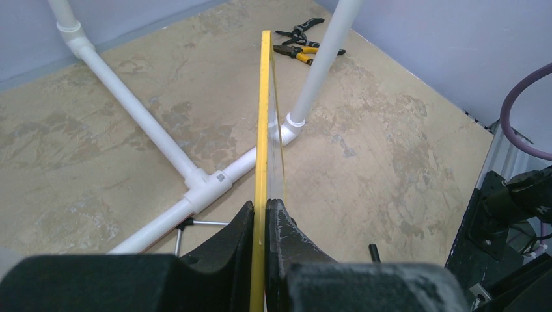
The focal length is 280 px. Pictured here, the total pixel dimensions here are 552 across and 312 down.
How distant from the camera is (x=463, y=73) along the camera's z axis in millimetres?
702

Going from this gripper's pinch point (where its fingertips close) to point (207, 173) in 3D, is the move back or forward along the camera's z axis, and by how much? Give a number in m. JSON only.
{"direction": "forward", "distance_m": 0.292}

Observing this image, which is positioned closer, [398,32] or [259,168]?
[259,168]

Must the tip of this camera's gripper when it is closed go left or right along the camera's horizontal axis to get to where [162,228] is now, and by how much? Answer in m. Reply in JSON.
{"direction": "left", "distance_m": 0.146}

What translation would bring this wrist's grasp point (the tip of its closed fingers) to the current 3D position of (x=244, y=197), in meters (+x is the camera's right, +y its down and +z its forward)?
(-0.048, 0.037, 0.288)

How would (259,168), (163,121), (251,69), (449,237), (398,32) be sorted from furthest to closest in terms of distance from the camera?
(398,32)
(251,69)
(449,237)
(163,121)
(259,168)

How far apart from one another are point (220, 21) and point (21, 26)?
1.146 feet

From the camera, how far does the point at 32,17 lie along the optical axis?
0.421 meters

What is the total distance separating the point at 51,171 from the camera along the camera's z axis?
38.2 centimetres

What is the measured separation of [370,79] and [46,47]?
25.11 inches

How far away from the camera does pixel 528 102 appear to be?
2.150 ft

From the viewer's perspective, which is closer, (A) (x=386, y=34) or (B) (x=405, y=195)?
(B) (x=405, y=195)

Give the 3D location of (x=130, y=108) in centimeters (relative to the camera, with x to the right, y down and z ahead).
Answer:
(-23.4, -7.8, 43.5)

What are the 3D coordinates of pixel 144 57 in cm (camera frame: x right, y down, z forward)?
(-25.5, -19.0, 52.2)

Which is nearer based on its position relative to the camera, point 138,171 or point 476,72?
point 138,171

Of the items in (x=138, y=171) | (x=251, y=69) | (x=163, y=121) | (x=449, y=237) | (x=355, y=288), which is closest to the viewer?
(x=355, y=288)

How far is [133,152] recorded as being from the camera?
42.6 centimetres

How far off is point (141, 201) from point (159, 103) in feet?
0.588

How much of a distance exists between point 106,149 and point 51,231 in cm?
12.9

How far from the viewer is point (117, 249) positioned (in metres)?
0.338

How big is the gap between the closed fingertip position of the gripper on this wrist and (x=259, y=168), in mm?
20

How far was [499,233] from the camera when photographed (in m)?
0.517

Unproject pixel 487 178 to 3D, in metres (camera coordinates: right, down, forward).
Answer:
(0.440, 0.043, 0.588)

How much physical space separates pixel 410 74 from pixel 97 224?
29.36 inches

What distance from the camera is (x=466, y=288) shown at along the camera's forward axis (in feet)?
1.481

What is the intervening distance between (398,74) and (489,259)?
1.495ft

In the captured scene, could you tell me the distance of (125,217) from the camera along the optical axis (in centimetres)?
38.0
